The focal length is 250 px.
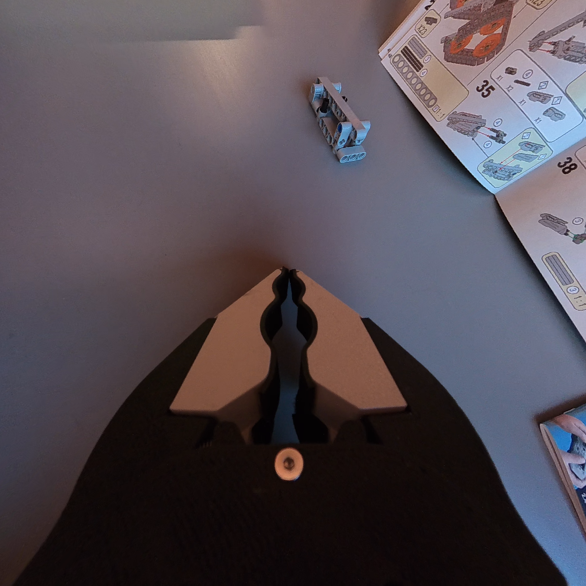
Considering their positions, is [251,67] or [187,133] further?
[251,67]

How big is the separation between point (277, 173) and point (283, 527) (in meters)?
0.185

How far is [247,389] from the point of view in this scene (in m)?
0.069

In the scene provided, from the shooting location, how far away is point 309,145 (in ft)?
0.627

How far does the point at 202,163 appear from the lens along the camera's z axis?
166 millimetres

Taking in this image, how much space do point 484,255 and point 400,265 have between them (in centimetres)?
7.7

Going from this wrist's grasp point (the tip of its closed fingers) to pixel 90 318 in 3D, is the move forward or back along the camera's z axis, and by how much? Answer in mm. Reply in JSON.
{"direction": "back", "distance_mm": 27}

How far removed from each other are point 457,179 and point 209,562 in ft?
0.898

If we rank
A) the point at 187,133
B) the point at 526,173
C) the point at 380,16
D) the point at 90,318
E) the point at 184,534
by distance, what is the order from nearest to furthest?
the point at 184,534
the point at 90,318
the point at 187,133
the point at 526,173
the point at 380,16

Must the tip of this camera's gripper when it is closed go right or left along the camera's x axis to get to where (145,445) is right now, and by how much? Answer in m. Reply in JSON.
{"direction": "left", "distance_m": 0.033}

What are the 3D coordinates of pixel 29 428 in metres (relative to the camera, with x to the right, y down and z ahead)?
(-0.116, 0.060, 0.108)

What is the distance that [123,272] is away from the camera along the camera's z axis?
0.135 m

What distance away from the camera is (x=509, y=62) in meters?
0.175

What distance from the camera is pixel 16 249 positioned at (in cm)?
12.8

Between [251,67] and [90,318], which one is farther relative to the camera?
[251,67]

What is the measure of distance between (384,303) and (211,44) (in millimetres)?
247

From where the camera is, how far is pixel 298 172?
0.596ft

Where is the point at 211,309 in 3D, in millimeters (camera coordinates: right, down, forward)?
(-46, 9, 139)

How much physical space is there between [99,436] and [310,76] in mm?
292

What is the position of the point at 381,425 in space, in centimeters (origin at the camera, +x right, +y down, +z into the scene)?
(2.2, 3.3, 6.1)

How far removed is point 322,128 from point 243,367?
19.8cm

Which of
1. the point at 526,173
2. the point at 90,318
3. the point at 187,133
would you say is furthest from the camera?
the point at 526,173

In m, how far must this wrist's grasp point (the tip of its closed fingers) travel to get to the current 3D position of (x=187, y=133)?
0.122

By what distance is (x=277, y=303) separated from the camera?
0.104 m

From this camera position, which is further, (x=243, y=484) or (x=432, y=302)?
(x=432, y=302)

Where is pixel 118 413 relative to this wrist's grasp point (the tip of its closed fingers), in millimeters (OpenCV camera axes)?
(-43, 44, -90)

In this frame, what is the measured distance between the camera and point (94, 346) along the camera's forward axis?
12.3 cm
